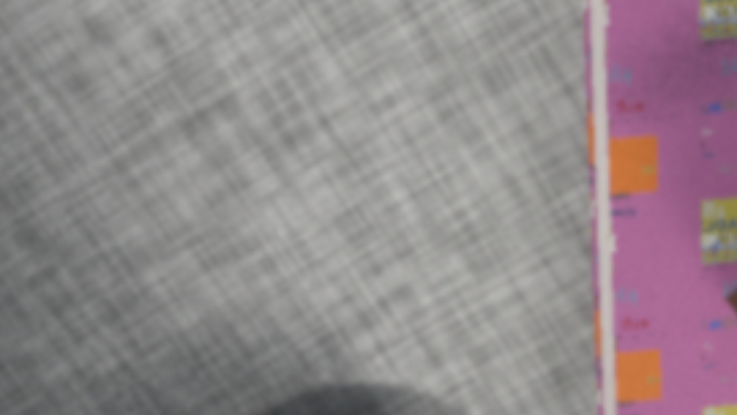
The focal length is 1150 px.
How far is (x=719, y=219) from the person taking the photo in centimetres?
25.2

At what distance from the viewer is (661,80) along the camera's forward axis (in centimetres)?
24.3

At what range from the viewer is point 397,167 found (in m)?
0.276

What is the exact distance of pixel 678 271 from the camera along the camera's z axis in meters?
0.256

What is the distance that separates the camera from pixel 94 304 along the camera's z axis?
28.7cm

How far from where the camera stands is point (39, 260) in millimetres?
283
